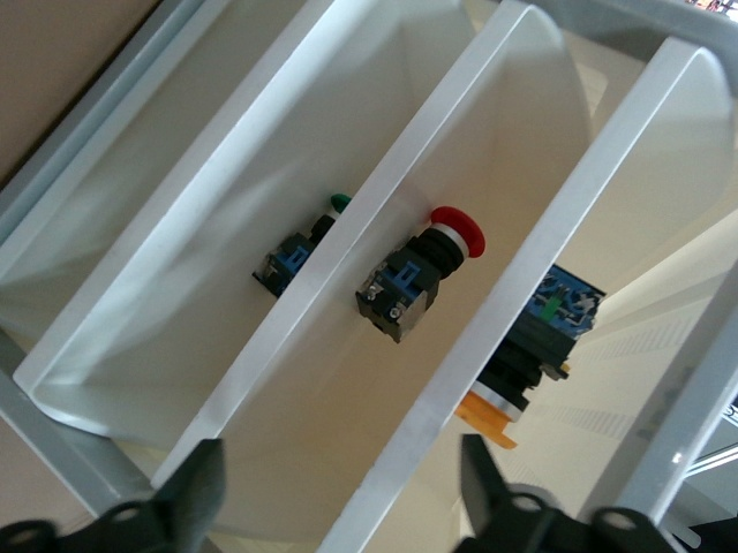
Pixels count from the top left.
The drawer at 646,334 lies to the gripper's right.
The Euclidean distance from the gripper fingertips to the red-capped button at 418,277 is 10.4 centimetres.
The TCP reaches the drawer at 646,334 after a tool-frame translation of 14.0 centimetres to the right, 3.3 centimetres up and 4.9 centimetres forward.
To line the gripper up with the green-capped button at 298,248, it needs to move 3.5 centimetres to the left.
